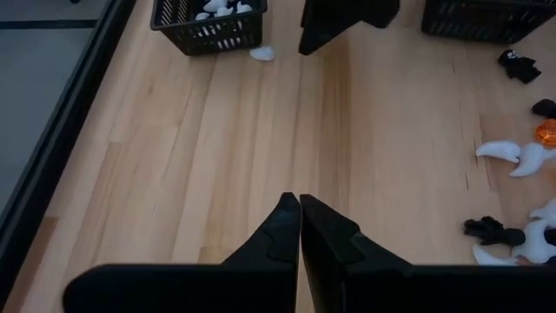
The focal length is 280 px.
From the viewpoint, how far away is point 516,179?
22.0 cm

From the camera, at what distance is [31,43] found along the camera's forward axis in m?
1.76

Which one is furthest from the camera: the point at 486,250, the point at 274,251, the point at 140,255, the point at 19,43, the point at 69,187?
the point at 19,43

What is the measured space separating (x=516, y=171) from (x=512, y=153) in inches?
0.57

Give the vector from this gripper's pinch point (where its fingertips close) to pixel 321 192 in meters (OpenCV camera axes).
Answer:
(0.024, 0.009, 0.125)

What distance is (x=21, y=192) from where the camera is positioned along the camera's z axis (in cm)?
24.9

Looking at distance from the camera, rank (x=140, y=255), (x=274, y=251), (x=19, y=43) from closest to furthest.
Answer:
(x=274, y=251) → (x=140, y=255) → (x=19, y=43)

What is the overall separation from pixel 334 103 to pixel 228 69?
0.12m

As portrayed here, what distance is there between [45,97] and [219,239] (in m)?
1.86

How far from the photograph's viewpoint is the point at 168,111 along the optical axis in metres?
0.29

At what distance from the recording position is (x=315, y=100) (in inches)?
10.72

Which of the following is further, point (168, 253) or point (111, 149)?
point (111, 149)

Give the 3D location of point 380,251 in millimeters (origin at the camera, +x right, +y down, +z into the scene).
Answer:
(22, 21, 63)

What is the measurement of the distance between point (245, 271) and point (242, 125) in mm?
242

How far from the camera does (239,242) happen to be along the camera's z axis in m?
0.23

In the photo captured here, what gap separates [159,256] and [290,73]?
0.686ft

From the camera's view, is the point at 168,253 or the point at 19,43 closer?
the point at 168,253

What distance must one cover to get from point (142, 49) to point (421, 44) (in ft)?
1.02

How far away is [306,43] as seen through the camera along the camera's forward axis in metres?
0.25

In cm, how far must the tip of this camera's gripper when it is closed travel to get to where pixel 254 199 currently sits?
13.4

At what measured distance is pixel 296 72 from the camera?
28.9cm

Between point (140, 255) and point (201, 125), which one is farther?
point (201, 125)

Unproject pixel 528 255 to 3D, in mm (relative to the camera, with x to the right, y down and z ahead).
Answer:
(173, 67, 194)

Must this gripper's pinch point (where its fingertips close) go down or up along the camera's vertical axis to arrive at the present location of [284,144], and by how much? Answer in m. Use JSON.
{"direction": "up", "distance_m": 0.032}

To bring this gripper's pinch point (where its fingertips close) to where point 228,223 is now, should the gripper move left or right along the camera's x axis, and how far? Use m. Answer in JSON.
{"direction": "left", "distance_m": 0.053}

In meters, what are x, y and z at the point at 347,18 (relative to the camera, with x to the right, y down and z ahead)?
(0.052, -0.110, 0.219)

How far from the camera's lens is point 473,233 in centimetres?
20.4
